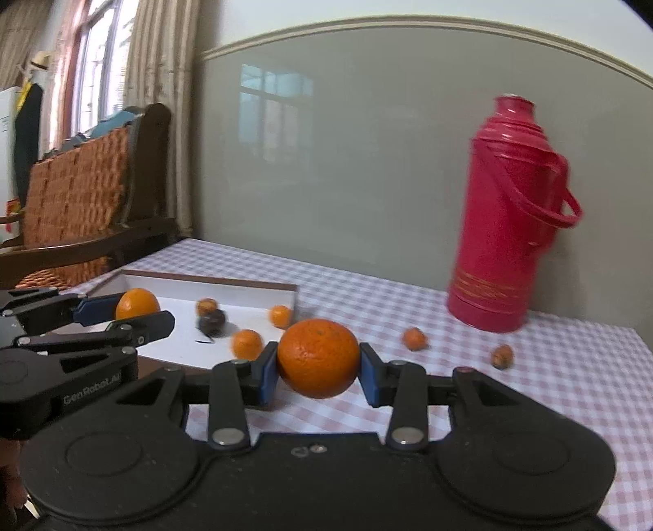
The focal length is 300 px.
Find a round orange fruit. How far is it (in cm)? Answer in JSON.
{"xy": [318, 354], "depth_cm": 11.0}
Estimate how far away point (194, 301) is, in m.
0.438
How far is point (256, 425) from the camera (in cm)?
24.2
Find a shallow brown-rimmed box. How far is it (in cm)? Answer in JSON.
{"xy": [245, 301], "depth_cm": 43.2}
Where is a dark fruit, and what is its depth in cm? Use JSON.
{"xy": [209, 323], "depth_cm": 34.9}
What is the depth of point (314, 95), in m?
0.540
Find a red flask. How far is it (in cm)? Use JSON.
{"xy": [518, 192], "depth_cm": 28.5}
